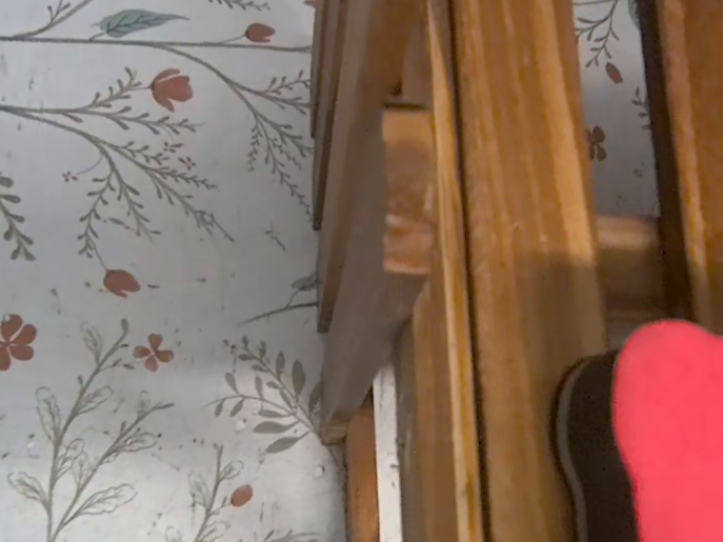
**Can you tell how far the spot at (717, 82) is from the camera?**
Approx. 5.2 inches.

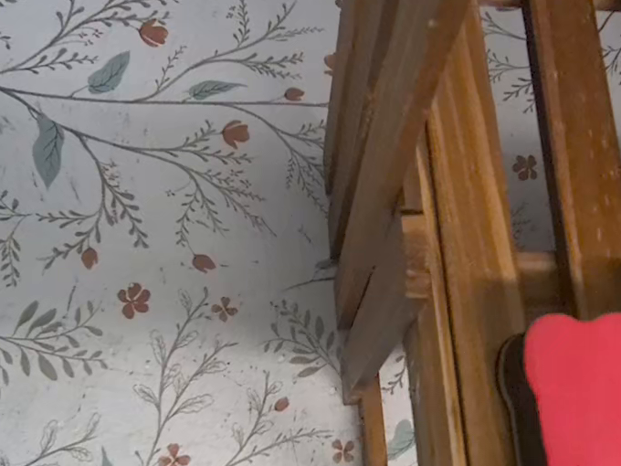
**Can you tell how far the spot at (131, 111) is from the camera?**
Approx. 14.4 inches.

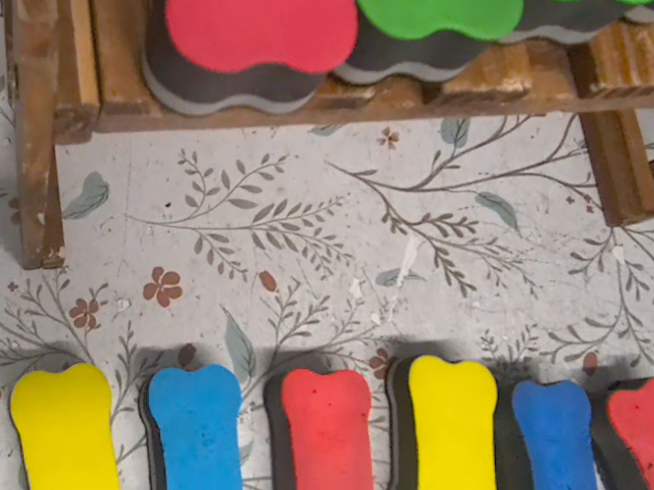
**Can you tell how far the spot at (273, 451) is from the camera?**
Approx. 11.0 inches.

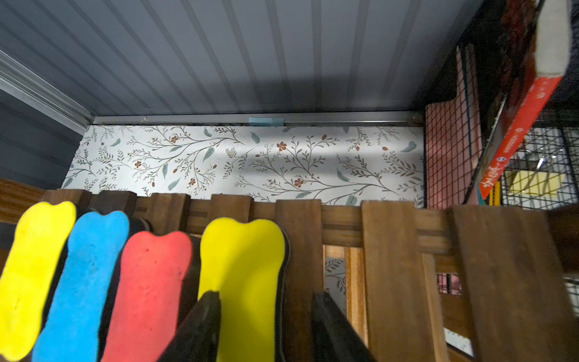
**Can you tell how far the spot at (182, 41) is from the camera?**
Approx. 13.0 inches.

